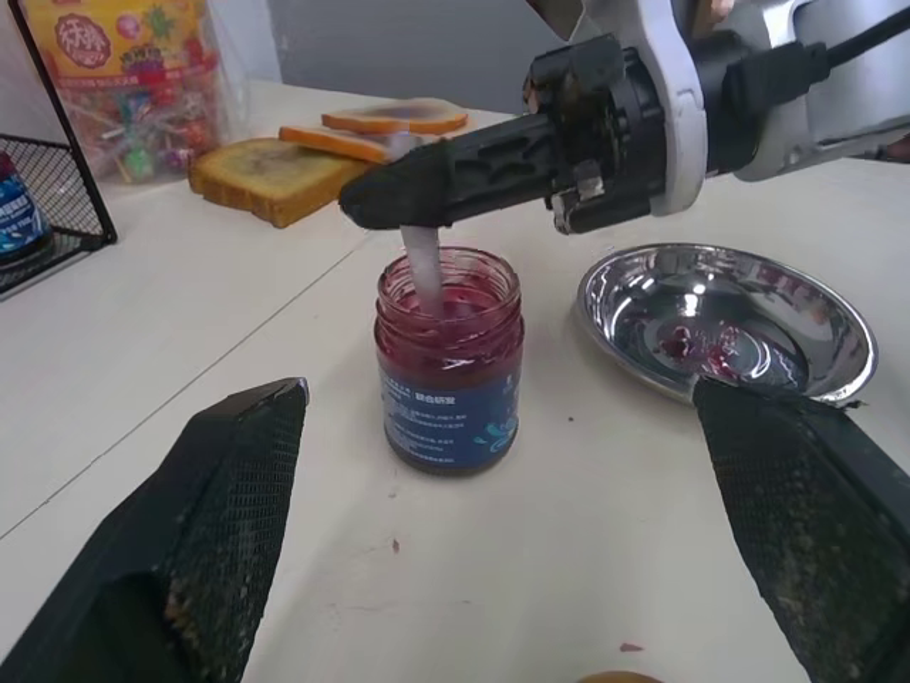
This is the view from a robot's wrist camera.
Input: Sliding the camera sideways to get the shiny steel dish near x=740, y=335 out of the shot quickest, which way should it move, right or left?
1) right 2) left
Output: 2
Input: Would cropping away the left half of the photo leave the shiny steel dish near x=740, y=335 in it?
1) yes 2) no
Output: 1
